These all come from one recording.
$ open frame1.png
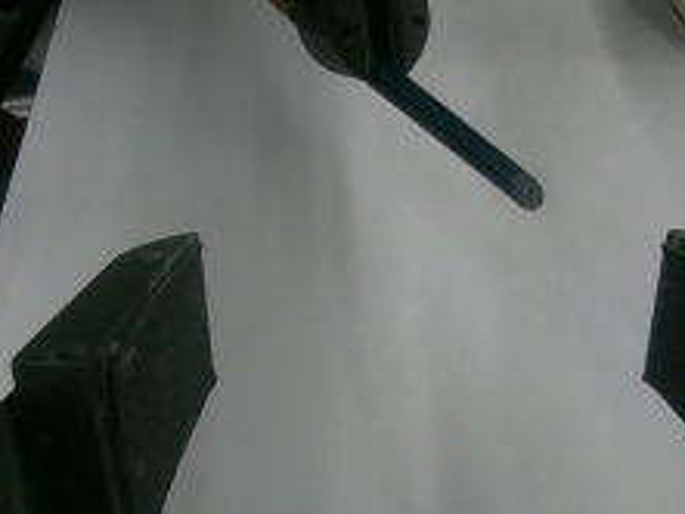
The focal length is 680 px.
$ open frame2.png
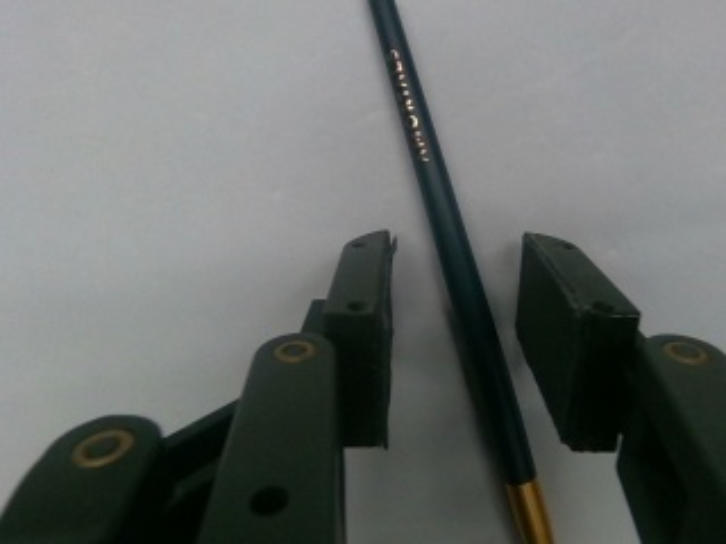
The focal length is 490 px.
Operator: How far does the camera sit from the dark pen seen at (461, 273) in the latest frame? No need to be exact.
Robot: about 103 mm
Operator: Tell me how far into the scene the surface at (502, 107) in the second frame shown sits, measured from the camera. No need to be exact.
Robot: about 104 mm
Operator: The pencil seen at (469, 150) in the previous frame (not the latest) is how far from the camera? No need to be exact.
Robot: about 129 mm
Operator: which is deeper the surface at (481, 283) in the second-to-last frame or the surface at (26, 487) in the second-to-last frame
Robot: the surface at (481, 283) in the second-to-last frame
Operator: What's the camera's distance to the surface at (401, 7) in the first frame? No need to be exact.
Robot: about 150 mm
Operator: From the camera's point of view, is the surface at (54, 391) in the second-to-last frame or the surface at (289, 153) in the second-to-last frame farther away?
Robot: the surface at (289, 153) in the second-to-last frame
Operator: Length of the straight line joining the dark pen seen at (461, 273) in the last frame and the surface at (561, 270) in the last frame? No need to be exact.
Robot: about 28 mm
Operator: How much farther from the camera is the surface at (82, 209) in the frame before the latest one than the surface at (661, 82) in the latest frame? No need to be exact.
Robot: 155 mm
